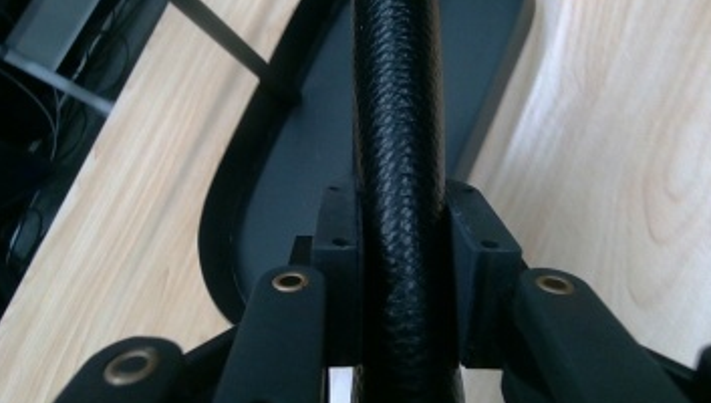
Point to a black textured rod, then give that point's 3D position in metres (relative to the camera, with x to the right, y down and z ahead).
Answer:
(395, 117), at (0.009, -0.018, 0.095)

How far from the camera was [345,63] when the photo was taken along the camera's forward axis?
1.016 feet

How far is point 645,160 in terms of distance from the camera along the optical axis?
0.208 metres

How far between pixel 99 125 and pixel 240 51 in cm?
149.0

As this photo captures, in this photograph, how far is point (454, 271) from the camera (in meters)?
0.089

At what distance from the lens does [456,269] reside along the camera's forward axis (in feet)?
0.285

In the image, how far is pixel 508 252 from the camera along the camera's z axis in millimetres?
77

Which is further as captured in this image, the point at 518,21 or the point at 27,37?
the point at 27,37

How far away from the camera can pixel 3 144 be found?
1.231 metres

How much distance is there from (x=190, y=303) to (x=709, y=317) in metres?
0.291

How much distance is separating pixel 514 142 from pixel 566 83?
0.042 m

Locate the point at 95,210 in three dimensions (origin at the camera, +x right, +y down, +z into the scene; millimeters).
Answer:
(-232, 8, 389)

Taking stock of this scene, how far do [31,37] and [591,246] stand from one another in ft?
5.129

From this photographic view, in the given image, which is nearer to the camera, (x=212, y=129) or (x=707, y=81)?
(x=707, y=81)

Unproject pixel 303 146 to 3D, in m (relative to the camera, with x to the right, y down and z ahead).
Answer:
(-0.036, -0.039, 0.304)

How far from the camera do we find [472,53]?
266 mm

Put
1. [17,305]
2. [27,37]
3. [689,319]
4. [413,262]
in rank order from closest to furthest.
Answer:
1. [413,262]
2. [689,319]
3. [17,305]
4. [27,37]

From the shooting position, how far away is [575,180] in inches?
8.64
